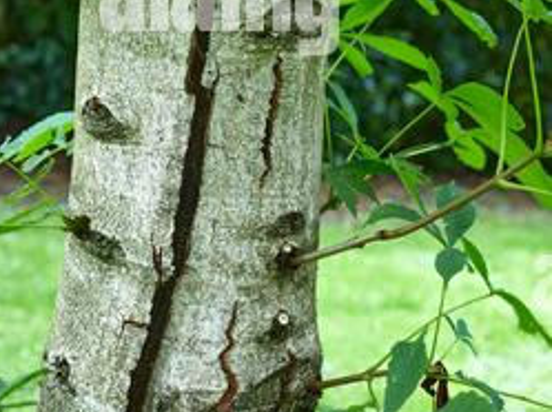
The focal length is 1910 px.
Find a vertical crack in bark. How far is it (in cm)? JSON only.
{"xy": [198, 94], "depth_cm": 159.7}
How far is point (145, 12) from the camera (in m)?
1.608
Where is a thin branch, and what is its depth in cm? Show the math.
Pixel: (351, 379)
Edge pixels: (318, 386), (386, 373)
Size in the image = √((386 − 318)² + (386 − 373)²) = 69 px
True size ≈ 5.9 cm
Depth = focal length × true size / size in the image = 1910 × 5.9 / 69 = 163.3 cm
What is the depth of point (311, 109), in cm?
165.1
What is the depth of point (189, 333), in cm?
158.9
